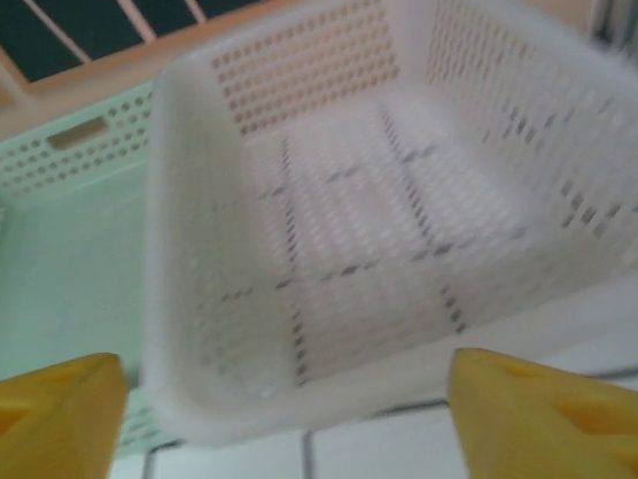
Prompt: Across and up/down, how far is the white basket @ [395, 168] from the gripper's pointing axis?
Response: 95 mm to the right, 64 mm down

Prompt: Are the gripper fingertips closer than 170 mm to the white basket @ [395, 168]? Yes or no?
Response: no

